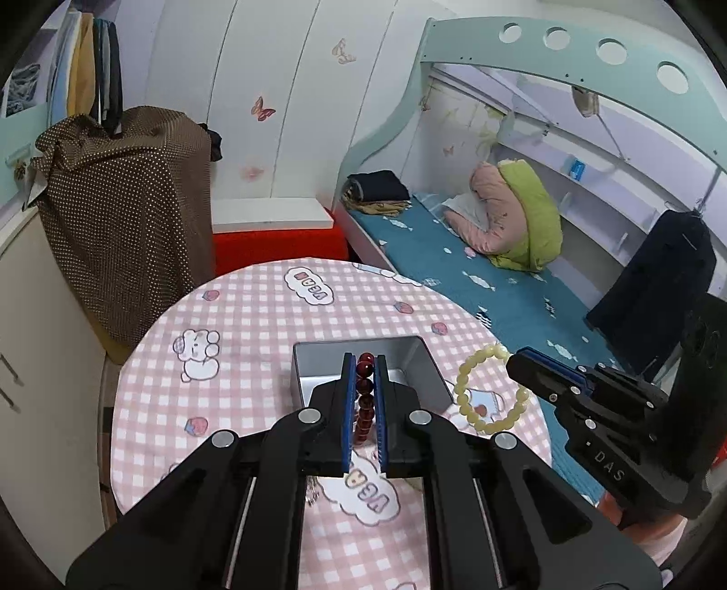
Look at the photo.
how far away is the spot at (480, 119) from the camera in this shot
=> The depth is 155.4 centimetres.
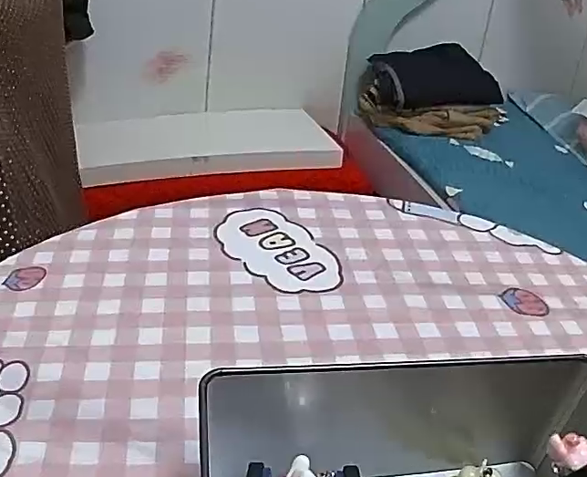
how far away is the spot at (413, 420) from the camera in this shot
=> The depth is 18.8 centimetres.
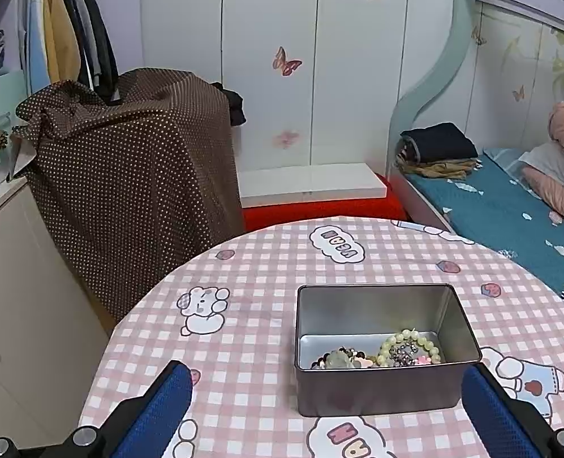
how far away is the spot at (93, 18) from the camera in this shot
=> The depth is 99.1 centimetres.
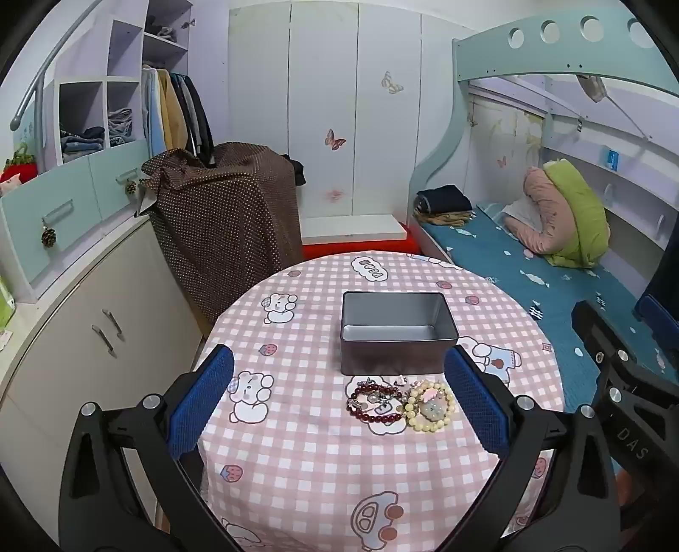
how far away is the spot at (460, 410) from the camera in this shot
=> The depth is 26.3 centimetres.
